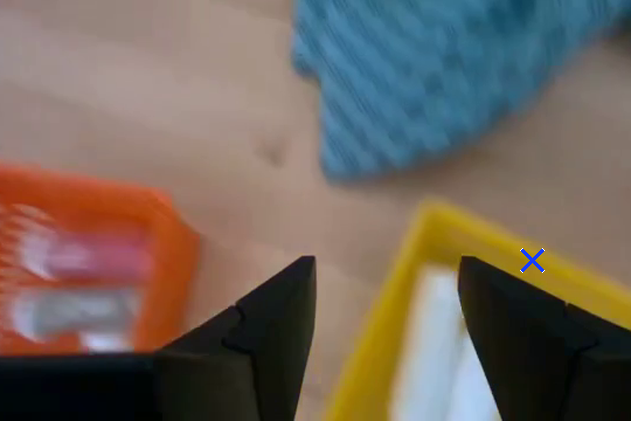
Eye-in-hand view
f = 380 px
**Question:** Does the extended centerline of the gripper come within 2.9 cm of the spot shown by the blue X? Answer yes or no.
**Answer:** No.

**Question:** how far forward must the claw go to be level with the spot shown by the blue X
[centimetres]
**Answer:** 4.7

